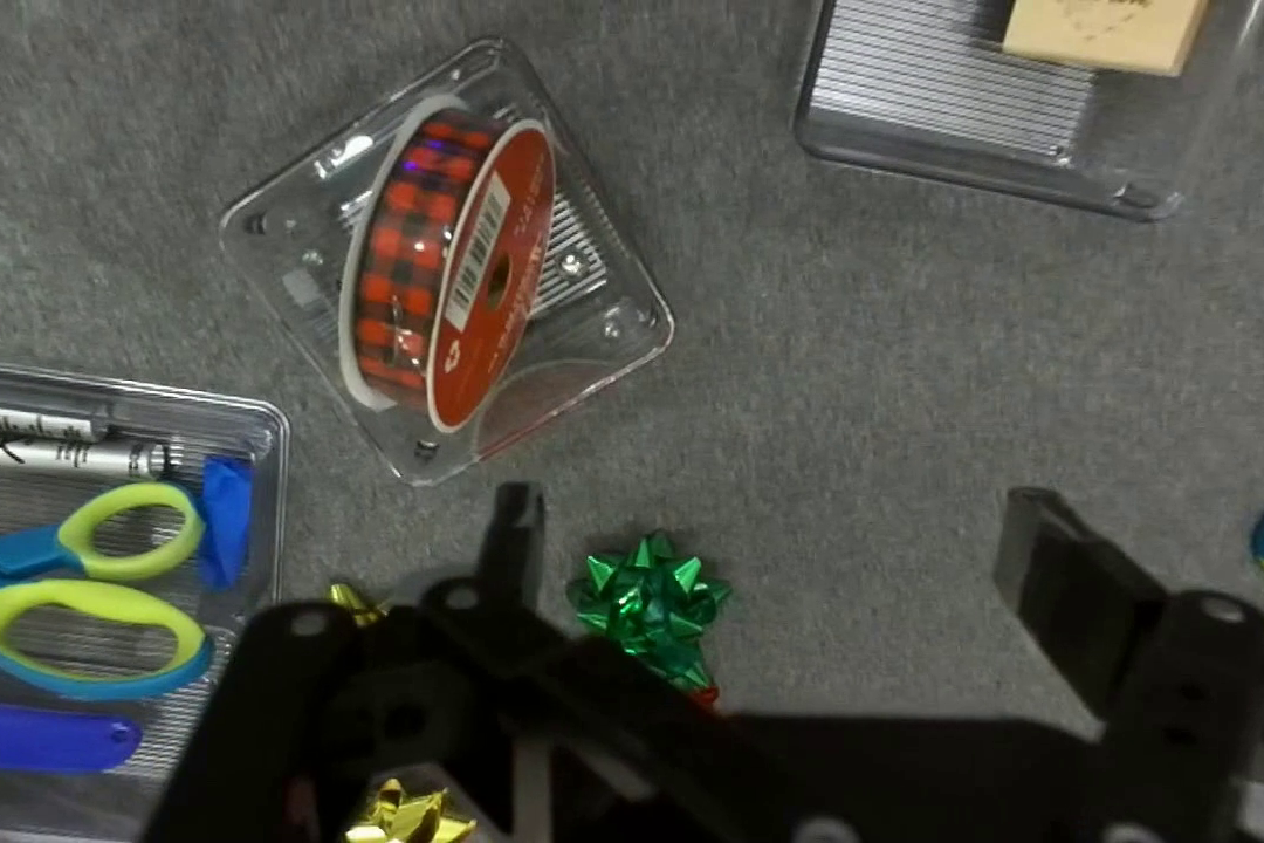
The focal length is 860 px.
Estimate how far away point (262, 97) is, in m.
0.299
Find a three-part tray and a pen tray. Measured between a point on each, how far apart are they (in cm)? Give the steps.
Three-part tray: pixel (928, 88), depth: about 30.5 cm
Pen tray: pixel (270, 502), depth: about 34.8 cm
Offset in the image plane: about 29.3 cm
Depth offset = 34.8 - 30.5 = 4.3 cm
Total distance = sqrt(offset in the image plane^2 + depth offset^2) = sqrt(29.3^2 + 4.3^2) = 29.6 cm
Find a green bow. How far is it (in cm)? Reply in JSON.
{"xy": [650, 591], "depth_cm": 35.1}
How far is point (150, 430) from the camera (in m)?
0.332
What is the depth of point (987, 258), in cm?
33.1
